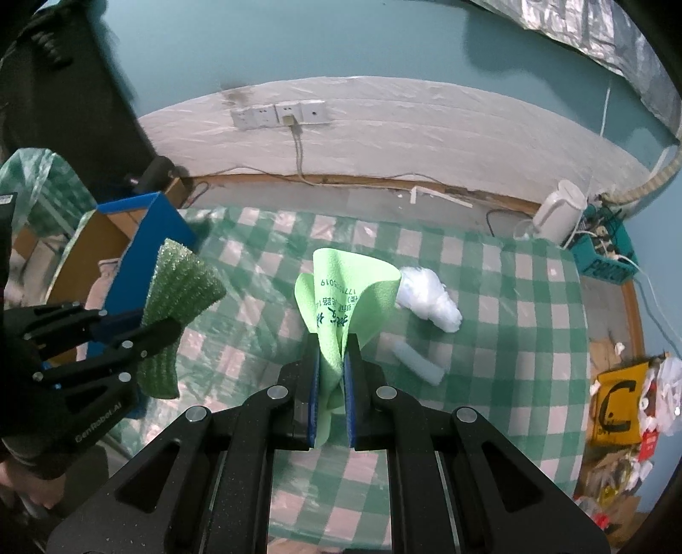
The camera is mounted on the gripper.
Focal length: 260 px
[request] How far does the camera sit from the checked table at (511, 307)? Round it.
[reply] 29cm.
[request] Let me check the distance from the checked table at (511, 307) to the thin light-green printed wipe at (345, 294). Round it.
[reply] 29cm.
[request] which is deeper the thin light-green printed wipe at (345, 294) or the spot at (434, 252)
[reply] The spot at (434, 252).
[request] Which is closer: the spot at (215, 240), the spot at (257, 358)?
[reply] The spot at (257, 358).
[request] depth of the spot at (343, 319)
Round it.
[reply] 12cm.
